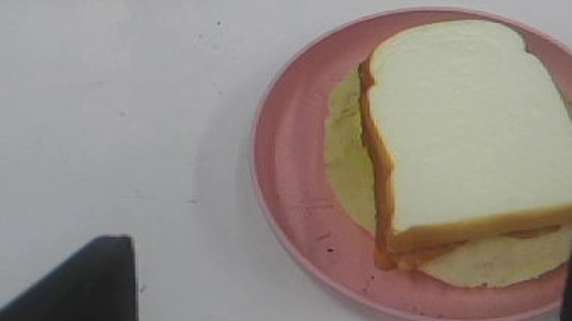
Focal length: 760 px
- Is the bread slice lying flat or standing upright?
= Lying flat
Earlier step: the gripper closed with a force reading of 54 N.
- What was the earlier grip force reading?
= The earlier grip force reading was 54 N.
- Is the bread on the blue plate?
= It's on a plate, but the plate is pink.
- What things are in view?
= A plate, bread, a tortilla-like round, and dark gripper parts
- whats the distance gripper tips -> the round pink plate seen at x=298, y=165
I need it in metres. Digits only.
= 0.301
- Given the gripper's current pointing direction, how far ahead of the fingertips is the sandwich seen at x=481, y=136 in metres? Digits only.
= 0.241
